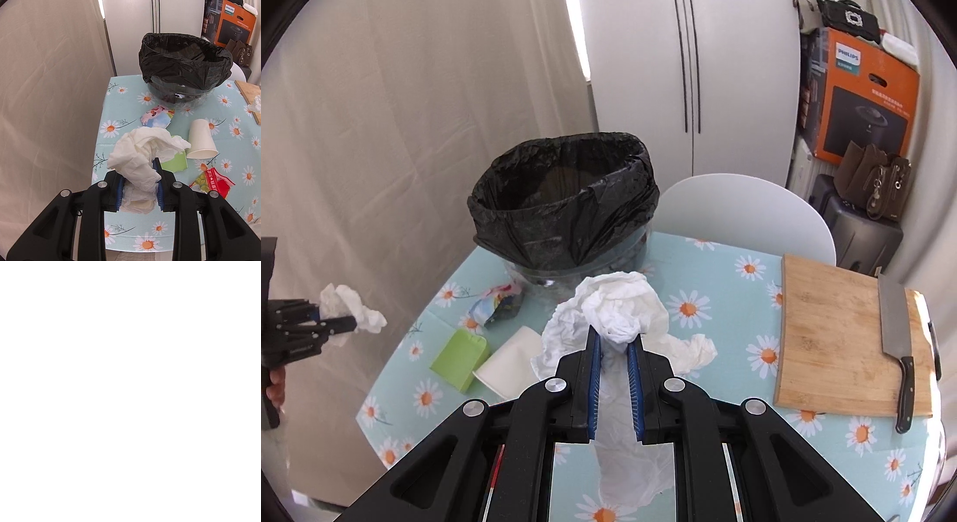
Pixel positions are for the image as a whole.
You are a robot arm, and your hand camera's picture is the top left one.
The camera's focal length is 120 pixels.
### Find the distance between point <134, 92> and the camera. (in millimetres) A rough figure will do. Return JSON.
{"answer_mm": 426}

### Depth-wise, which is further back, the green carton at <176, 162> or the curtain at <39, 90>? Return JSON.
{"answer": "curtain"}

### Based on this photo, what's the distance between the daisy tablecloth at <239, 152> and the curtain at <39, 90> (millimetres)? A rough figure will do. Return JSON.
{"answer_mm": 681}

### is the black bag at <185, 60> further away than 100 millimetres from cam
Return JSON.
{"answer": true}

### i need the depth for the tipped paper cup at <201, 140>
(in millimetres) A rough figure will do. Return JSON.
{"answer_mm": 241}

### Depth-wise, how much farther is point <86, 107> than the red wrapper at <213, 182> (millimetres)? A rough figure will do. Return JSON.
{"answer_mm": 468}

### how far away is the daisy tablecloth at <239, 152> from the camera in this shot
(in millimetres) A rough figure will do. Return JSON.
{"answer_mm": 261}

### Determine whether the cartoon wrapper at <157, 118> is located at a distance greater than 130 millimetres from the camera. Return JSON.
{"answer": true}

